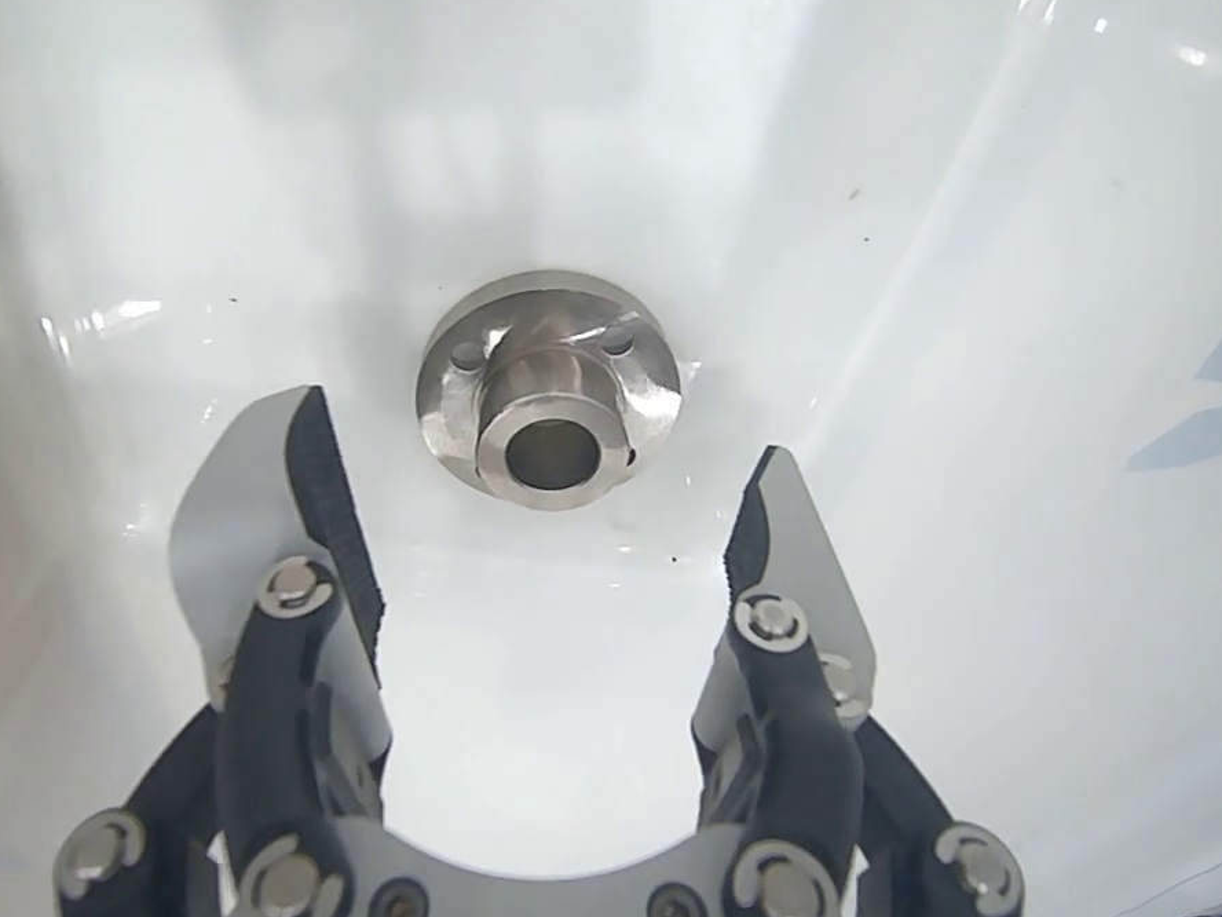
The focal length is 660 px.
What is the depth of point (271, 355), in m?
0.138
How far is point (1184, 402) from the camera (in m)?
0.160
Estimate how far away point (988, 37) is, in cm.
10.6
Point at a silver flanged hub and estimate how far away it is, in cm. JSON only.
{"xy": [549, 382], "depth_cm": 12.1}
